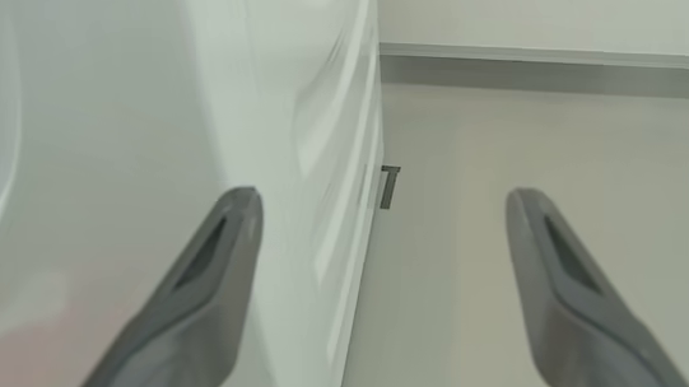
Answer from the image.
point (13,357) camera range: 360 mm
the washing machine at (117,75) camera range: 228 mm
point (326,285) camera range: 463 mm
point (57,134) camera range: 249 mm
